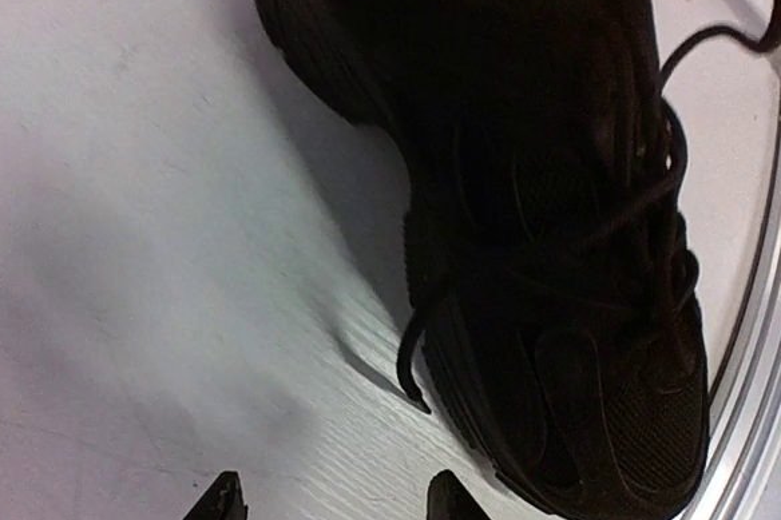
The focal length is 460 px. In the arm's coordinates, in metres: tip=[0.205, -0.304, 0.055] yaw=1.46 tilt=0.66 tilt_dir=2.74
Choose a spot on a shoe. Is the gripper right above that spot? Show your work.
Shoe: pixel (586, 376)
Where the gripper would land: (307, 436)
Gap right in the picture: about 0.063 m
Gap up in the picture: about 0.022 m
Picture right, in the arm's axes = (cos(yaw), sin(yaw)) = (cos(1.46), sin(1.46)) = (0.111, 0.994)
Picture up, in the arm's axes = (-sin(yaw), cos(yaw)) = (-0.994, 0.111)
Move = gap right * picture right + gap up * picture up = 0.063 * (0.111, 0.994) + 0.022 * (-0.994, 0.111) = (-0.015, 0.065) m
Goal = tip + move = (0.205, -0.304) + (-0.015, 0.065) = (0.190, -0.239) m
Distance to move = sqrt((-0.015)^2 + 0.065^2) = 0.067 m
Lined up (within 0.02 m)? 0.067 >= 0.02, so no
